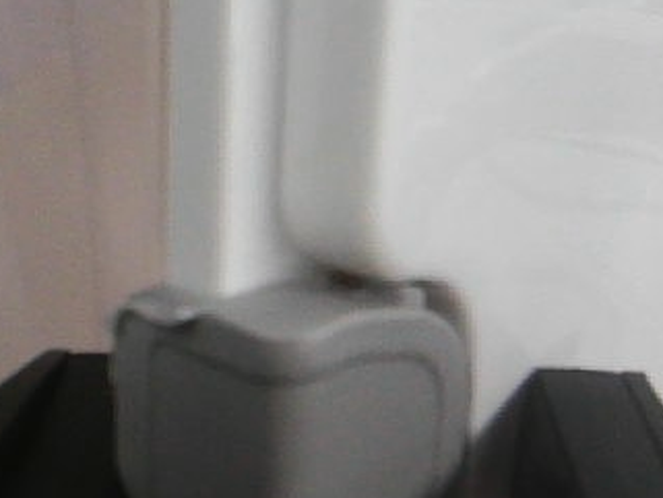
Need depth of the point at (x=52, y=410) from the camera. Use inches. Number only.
4

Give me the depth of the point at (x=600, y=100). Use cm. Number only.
11

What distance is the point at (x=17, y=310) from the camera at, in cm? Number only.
13

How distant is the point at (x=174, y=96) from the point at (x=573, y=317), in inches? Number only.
2

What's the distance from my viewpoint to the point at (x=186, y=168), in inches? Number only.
4

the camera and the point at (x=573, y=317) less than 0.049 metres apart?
no

